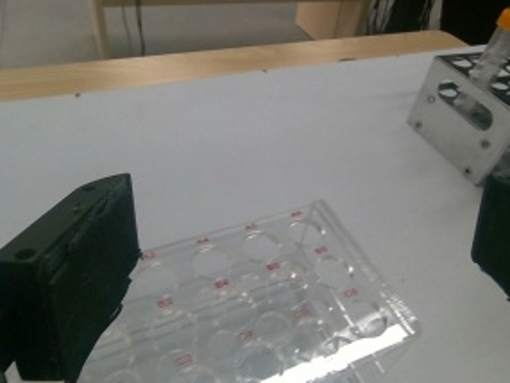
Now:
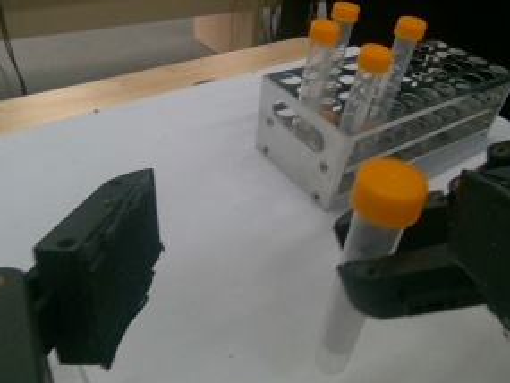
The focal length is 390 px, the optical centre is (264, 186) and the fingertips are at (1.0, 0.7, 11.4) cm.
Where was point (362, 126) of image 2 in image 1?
out of view
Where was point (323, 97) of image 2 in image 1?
[494, 81]
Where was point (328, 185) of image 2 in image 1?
[485, 161]
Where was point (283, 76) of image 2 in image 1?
[454, 58]
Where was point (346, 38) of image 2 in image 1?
out of view
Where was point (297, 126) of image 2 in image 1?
[459, 106]
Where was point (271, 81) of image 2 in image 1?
[443, 61]
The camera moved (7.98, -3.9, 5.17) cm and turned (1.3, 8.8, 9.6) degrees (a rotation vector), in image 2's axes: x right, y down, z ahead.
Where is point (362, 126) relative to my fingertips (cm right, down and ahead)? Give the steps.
In image 1: out of view, so can't triangulate
Estimated depth: about 27.8 cm
Right of the camera = (x - centre x) * depth / focal length = (362 - 264) * 27.8 / 390 = 7.0 cm
Down from the camera = (y - centre y) * depth / focal length = (126 - 186) * 27.8 / 390 = -4.3 cm
Offset = (right, down, depth) - fingertips = (7.0, -4.3, 27.8) - (1.0, 0.7, 11.4) = (6.0, -5.0, 16.4) cm
If I closed now, would that point be between the fingertips? no
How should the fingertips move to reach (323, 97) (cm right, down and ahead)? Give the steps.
In image 1: (494, 81)
Lens distortion: small
Corrected for the turn = (494, 81) rotated by (-1.3, -8.8, -9.6) degrees = (401, 68)
Shift in x = 401 - 323 = 78 px
Pixels from centre = 401 - 264 = 137 px
Depth = (focal length * move right - pixels from centre * move ahead) / shift = (390 * 7.98 - 137 * 5.17) / 78 = (3112.2 - 708.29) / 78 = 2403.91 / 78 = 30.8 cm
Right of the camera = (x - centre x) * depth / focal length = (323 - 264) * 30.8 / 390 = 4.7 cm
Down from the camera = (y - centre y) * depth / focal length = (97 - 186) * 30.8 / 390 = -7.0 cm
Offset = (right, down, depth) - fingertips = (4.7, -7.0, 30.8) - (1.0, 0.7, 11.4) = (3.7, -7.7, 19.4) cm
If I closed now, would that point be between the fingertips? no
